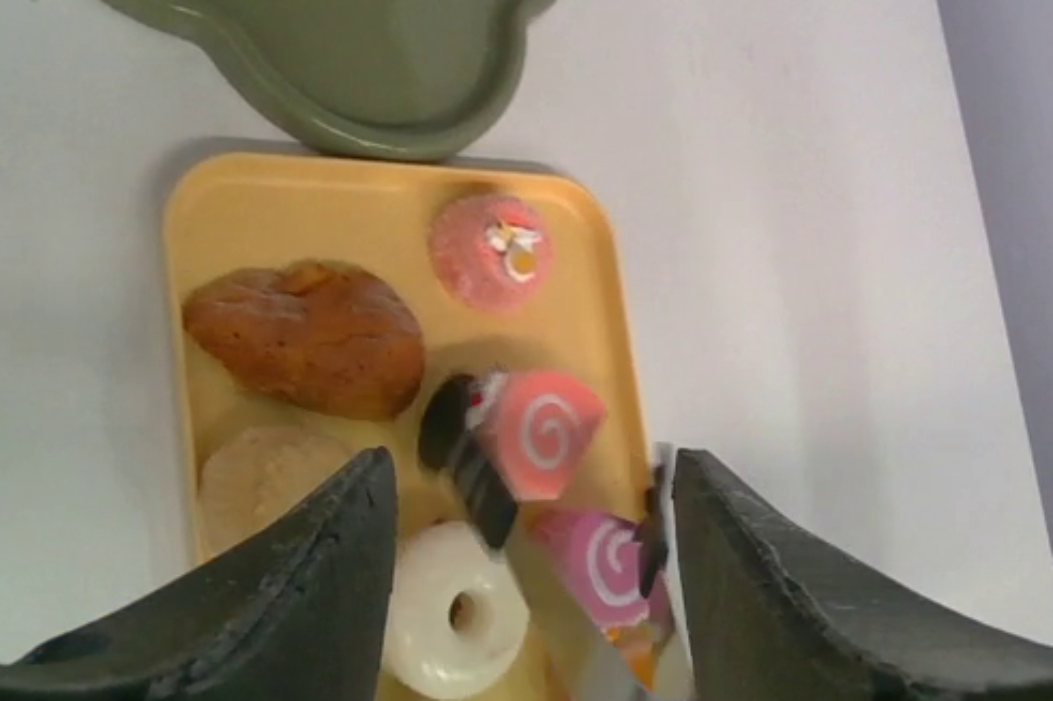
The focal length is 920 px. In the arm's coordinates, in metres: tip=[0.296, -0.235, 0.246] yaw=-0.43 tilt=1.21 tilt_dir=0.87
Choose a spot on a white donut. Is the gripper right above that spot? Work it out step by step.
White donut: at (455, 633)
Spot straight below the gripper: (161, 536)
Gap right in the picture ~ 0.108 m
Gap up in the picture ~ -0.035 m
Picture right, in the arm's axes = (cos(yaw), sin(yaw)) = (cos(-0.43), sin(-0.43)) = (0.909, -0.417)
Picture up, in the arm's axes = (-sin(yaw), cos(yaw)) = (0.417, 0.909)
Move = gap right * picture right + gap up * picture up = 0.108 * (0.909, -0.417) + (-0.035) * (0.417, 0.909) = (0.084, -0.077) m
Goal = tip + move = (0.296, -0.235) + (0.084, -0.077) = (0.380, -0.312) m
Length of the move = sqrt(0.084**2 + (-0.077)**2) = 0.114 m
Lined up (within 0.02 m)? 0.114 >= 0.02, so no
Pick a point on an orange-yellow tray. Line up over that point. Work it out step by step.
Orange-yellow tray: at (264, 211)
Spot straight below the gripper: (161, 536)
Gap right in the picture ~ 0.027 m
Gap up in the picture ~ 0.133 m
Picture right, in the arm's axes = (cos(yaw), sin(yaw)) = (cos(-0.43), sin(-0.43)) = (0.909, -0.417)
Picture up, in the arm's axes = (-sin(yaw), cos(yaw)) = (0.417, 0.909)
Move = gap right * picture right + gap up * picture up = 0.027 * (0.909, -0.417) + 0.133 * (0.417, 0.909) = (0.080, 0.110) m
Goal = tip + move = (0.296, -0.235) + (0.080, 0.110) = (0.376, -0.125) m
Length of the move = sqrt(0.080**2 + 0.110**2) = 0.136 m
Lined up before moving (within 0.02 m)? 0.136 >= 0.02, so no
